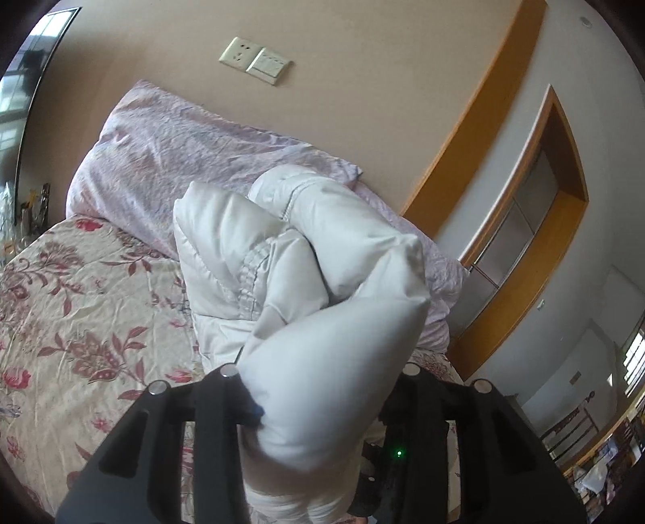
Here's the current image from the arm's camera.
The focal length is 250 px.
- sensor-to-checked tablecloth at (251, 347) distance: not found
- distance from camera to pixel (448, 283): 73 centimeters
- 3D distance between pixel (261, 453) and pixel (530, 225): 196 centimeters
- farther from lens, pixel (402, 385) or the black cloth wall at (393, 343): no black cloth wall visible
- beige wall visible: yep
